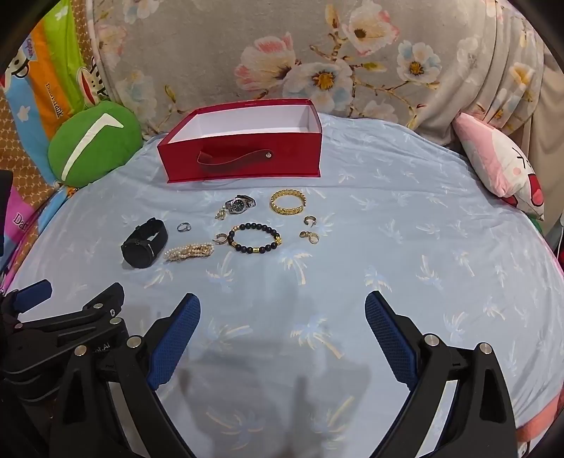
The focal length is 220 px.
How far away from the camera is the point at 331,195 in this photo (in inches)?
14.52

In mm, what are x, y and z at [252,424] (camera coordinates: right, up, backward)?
(-27, -162, -136)

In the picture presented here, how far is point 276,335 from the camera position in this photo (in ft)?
0.652

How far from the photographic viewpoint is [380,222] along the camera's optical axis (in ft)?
1.038

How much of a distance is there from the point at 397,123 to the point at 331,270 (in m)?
0.648

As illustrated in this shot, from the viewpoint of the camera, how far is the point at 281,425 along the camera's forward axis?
135 millimetres

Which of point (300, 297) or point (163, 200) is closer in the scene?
point (300, 297)

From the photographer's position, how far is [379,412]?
0.447 feet

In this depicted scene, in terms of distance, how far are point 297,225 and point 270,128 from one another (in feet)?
1.281

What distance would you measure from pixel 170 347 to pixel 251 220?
0.844ft

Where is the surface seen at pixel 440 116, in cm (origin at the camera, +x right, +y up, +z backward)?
(52.7, 40.4, -50.9)

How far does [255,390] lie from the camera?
0.523 feet

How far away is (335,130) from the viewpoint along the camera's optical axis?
0.548 meters

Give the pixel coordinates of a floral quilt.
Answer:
[317,53]

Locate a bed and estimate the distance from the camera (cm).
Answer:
(423,246), 27.7 cm

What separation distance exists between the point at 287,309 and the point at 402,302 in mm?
133

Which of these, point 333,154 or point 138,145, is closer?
point 333,154

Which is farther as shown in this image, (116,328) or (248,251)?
(248,251)

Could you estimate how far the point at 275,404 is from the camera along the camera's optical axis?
15.0 cm
